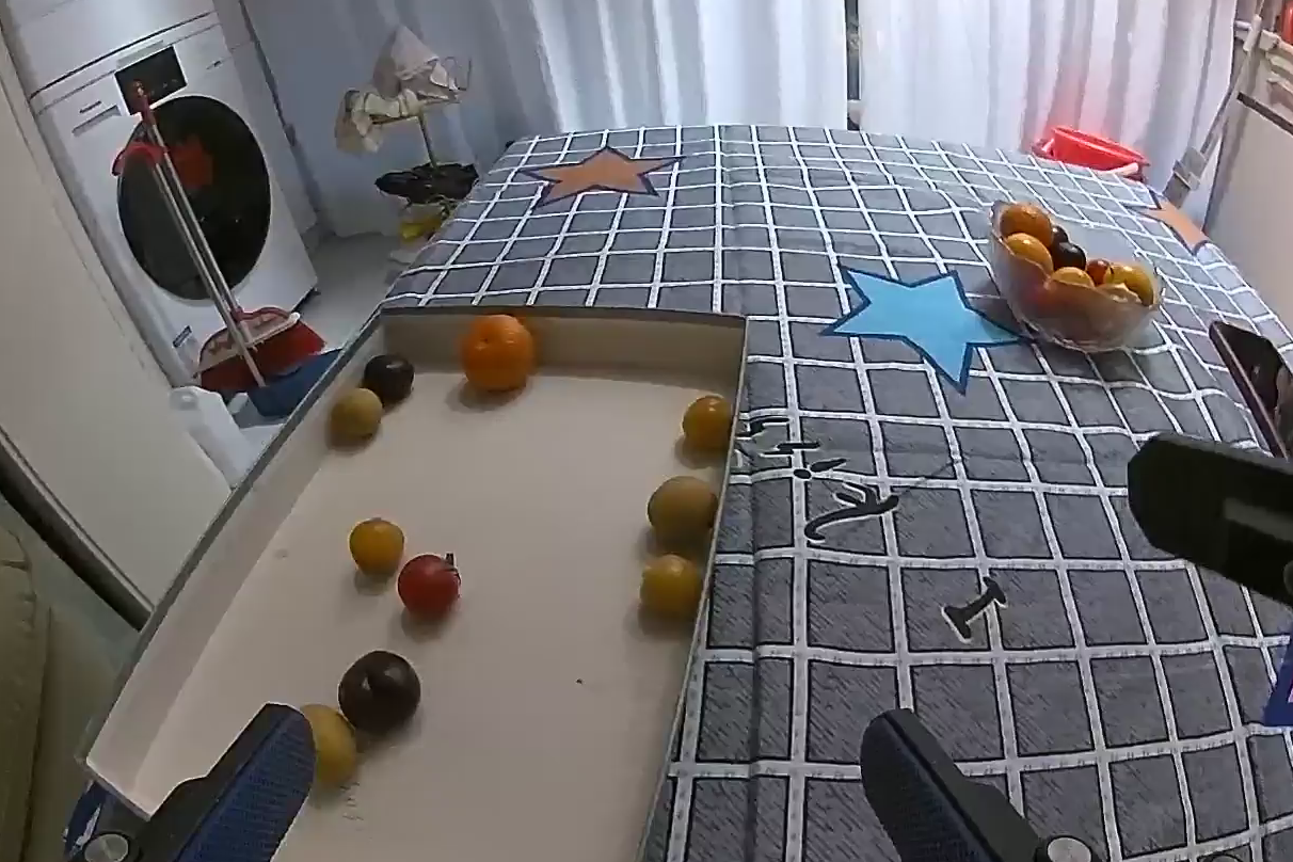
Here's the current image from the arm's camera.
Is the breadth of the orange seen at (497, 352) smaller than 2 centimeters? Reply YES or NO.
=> NO
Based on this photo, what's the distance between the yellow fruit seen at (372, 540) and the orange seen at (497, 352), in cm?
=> About 12.1 centimeters, straight-line.
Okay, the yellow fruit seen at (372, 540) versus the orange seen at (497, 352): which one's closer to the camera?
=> Pretty sure it's the yellow fruit.
